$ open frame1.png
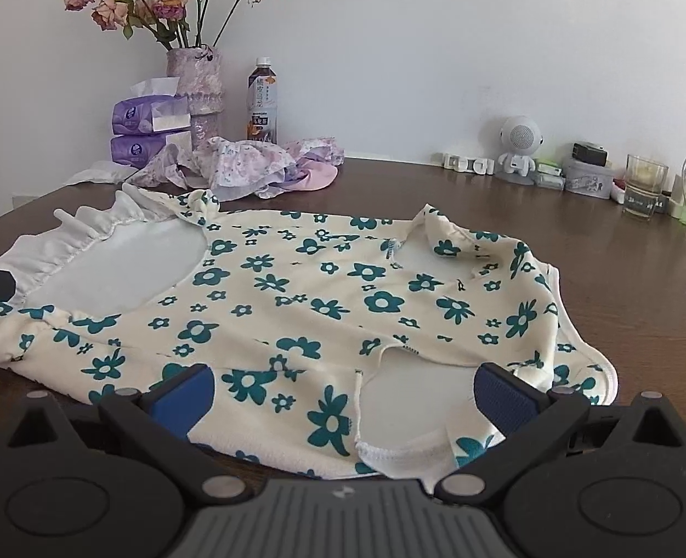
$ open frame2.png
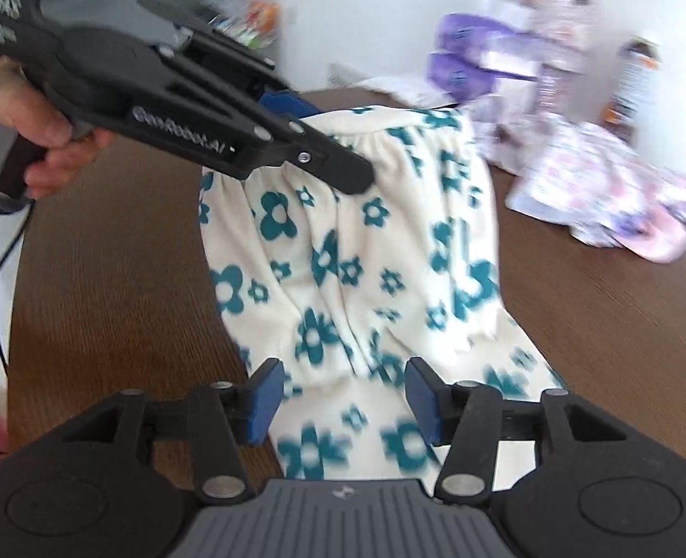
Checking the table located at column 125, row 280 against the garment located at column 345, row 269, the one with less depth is the garment.
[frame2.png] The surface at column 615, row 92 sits 476 mm from the camera.
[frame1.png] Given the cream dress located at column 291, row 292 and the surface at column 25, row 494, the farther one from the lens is the cream dress located at column 291, row 292.
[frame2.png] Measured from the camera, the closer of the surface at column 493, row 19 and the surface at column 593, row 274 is the surface at column 593, row 274.
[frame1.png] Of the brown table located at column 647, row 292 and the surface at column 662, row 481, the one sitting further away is the brown table located at column 647, row 292.
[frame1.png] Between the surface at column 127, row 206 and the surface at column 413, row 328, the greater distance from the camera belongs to the surface at column 127, row 206.
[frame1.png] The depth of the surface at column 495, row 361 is 246 mm.
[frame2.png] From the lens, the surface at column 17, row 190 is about 163 mm away.
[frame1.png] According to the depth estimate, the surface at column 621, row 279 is 377 mm from the camera.
